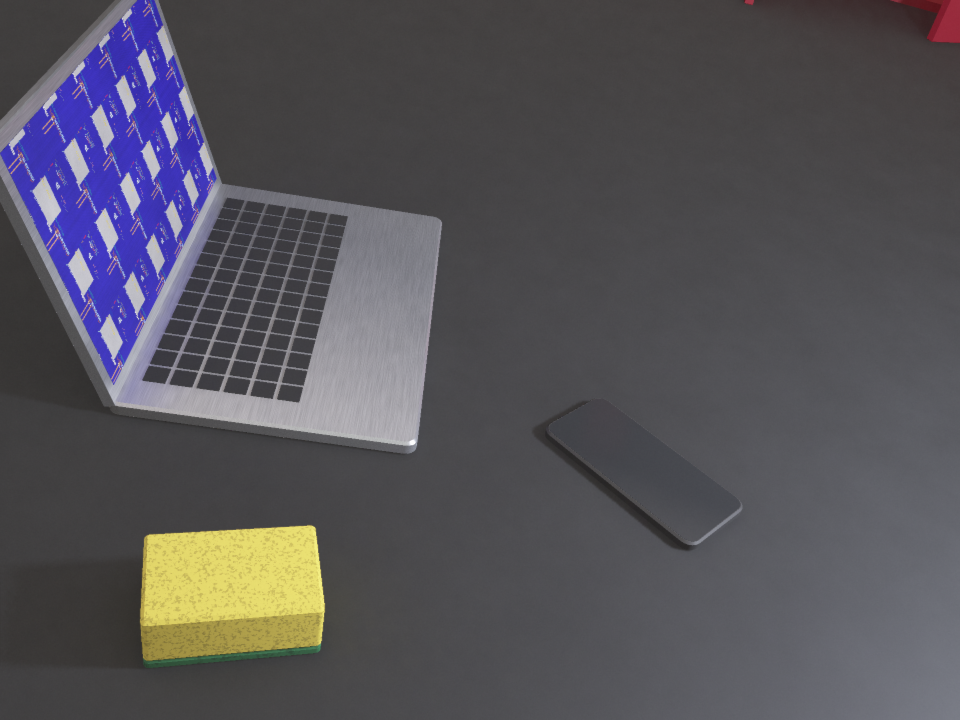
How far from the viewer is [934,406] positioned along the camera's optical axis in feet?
2.80

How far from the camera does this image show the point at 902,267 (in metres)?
1.04

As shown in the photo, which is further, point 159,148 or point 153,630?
point 159,148

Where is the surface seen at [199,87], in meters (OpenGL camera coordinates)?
(-0.312, 0.303, -1.100)

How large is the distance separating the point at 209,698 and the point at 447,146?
0.70m

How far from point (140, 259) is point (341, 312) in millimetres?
158

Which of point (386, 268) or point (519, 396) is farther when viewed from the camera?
point (386, 268)

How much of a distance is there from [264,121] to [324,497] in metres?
0.55

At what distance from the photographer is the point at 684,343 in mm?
865

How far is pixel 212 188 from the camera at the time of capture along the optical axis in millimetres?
902

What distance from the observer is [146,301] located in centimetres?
74.2

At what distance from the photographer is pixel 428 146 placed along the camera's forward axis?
107.9 cm

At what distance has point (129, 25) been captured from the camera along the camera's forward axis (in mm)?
762

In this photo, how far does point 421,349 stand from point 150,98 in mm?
294

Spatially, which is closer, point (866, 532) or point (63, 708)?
point (63, 708)

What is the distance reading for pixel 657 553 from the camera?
0.67 meters

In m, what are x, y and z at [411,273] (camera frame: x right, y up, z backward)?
(-0.060, 0.075, -0.860)

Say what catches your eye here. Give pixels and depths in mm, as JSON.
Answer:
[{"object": "sponge", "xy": [230, 595], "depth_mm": 538}]
